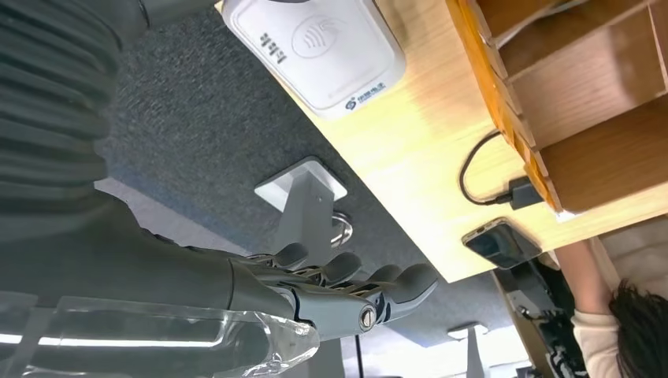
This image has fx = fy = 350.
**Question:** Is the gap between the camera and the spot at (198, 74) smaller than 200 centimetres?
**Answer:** Yes.

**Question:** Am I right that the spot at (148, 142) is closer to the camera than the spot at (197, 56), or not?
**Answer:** No.

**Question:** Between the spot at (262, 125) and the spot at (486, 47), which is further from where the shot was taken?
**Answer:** The spot at (262, 125).

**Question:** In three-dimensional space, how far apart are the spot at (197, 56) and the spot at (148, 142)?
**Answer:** 43.4 centimetres.

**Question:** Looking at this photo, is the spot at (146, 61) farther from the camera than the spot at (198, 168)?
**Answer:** No.

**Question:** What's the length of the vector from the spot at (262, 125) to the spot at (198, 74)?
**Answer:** 27.0 centimetres.

